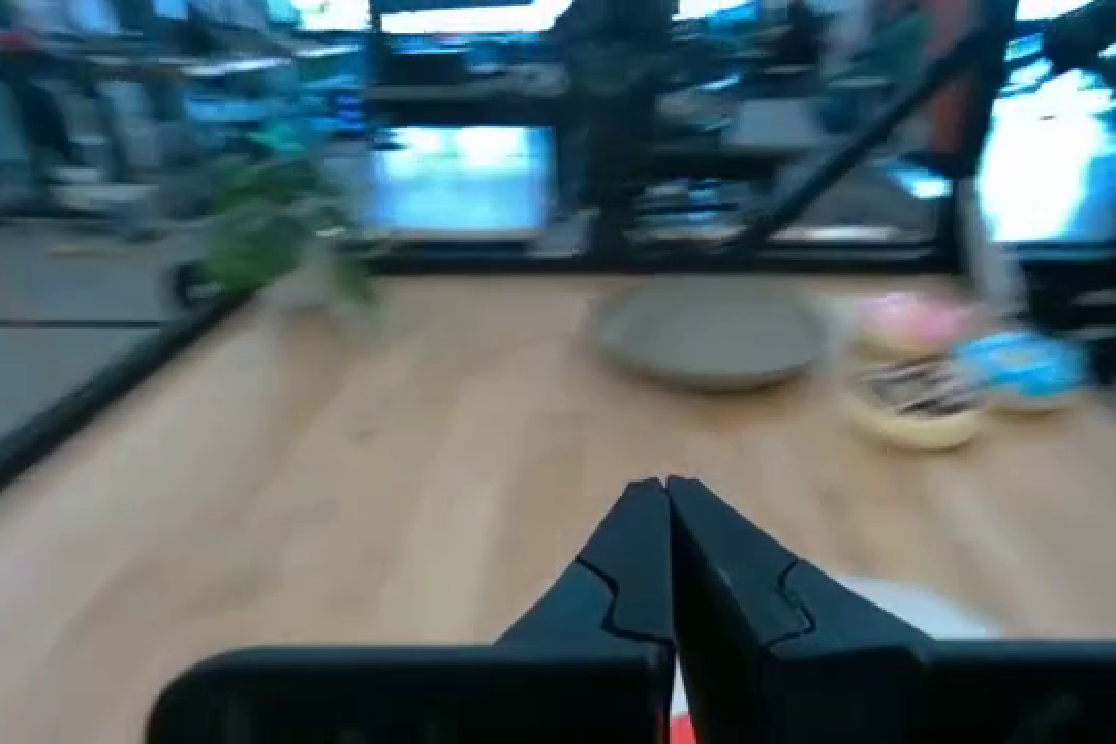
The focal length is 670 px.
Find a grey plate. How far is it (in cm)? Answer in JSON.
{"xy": [716, 333], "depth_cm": 57.1}
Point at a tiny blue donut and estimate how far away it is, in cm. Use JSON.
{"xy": [1028, 364], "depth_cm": 46.4}
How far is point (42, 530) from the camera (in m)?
0.360
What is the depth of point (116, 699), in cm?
26.7
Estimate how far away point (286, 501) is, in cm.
37.9
